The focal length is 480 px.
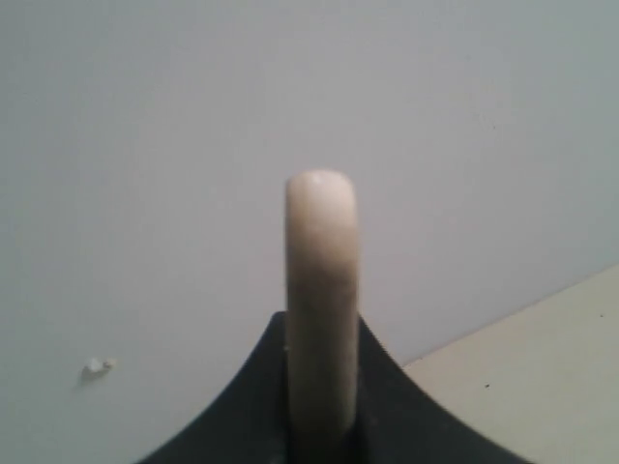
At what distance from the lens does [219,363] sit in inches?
15.95

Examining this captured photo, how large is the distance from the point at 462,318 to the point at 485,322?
2.4 centimetres

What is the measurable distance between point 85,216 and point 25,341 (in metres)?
0.111

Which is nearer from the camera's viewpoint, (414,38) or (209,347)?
(414,38)

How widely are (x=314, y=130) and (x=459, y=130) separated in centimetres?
11.9

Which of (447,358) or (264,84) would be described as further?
(447,358)

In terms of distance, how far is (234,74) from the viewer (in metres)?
0.340

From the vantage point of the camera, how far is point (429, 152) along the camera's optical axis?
1.267ft

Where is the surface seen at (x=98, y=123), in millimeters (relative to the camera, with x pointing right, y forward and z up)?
(-146, 334, 63)

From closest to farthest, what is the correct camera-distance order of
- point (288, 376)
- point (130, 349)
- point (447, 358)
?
point (288, 376), point (130, 349), point (447, 358)

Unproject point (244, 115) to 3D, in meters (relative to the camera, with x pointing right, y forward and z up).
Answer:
(-0.047, 0.350, 0.072)

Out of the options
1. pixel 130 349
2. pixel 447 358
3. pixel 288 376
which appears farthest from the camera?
pixel 447 358

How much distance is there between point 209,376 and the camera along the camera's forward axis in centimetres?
40.6

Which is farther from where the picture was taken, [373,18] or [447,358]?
[447,358]

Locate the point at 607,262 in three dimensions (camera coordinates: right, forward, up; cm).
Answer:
(28.1, 45.1, -4.6)

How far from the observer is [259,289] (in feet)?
1.291

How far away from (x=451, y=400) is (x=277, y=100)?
27.2cm

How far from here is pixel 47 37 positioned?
0.312 metres

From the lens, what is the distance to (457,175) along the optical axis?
1.302 ft

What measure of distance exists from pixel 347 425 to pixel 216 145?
11.69 inches

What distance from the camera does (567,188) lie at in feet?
1.376

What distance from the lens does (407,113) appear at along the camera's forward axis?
0.373 meters

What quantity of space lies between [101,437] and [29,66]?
11.70 inches
